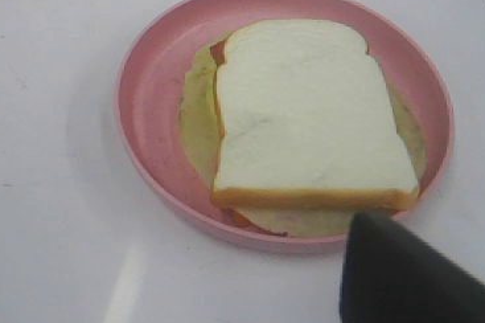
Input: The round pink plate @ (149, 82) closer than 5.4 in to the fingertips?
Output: No.
